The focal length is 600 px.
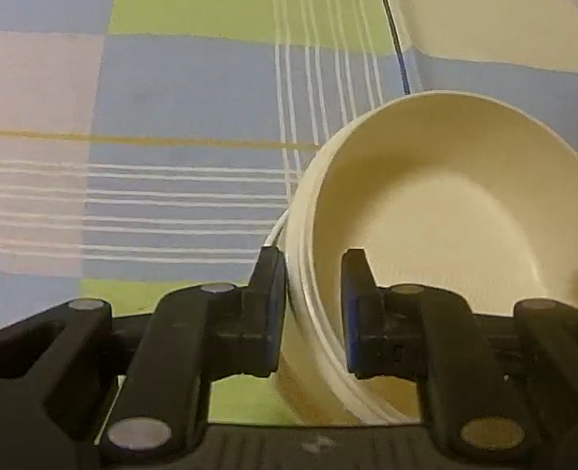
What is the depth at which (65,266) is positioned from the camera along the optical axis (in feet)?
0.879

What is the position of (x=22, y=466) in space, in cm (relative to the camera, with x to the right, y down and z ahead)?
(-2.9, 2.6, 5.8)

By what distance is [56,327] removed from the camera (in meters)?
0.096

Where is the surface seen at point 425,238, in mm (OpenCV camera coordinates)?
(47, 2, 206)

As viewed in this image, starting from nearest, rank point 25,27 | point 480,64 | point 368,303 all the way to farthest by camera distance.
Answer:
point 368,303
point 25,27
point 480,64

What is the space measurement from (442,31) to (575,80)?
103 mm

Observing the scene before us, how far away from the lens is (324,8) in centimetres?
36.6

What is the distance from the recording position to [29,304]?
0.842ft

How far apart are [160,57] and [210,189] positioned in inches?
3.50

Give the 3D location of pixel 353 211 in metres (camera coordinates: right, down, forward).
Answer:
(0.021, -0.008, 0.198)

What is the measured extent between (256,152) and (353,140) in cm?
13.3

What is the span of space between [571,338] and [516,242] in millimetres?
134

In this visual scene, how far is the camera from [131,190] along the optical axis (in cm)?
29.1

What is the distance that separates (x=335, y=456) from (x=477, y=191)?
0.550 feet

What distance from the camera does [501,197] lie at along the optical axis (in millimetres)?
212

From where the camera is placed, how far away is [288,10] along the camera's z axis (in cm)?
35.9

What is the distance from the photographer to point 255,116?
32.2 centimetres

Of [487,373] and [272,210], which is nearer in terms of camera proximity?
[487,373]

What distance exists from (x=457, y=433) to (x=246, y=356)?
0.048 meters

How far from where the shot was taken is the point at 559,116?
0.358 metres

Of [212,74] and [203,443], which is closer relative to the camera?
[203,443]

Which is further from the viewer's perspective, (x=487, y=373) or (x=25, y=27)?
(x=25, y=27)

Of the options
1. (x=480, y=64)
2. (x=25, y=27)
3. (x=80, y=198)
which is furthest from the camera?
(x=480, y=64)
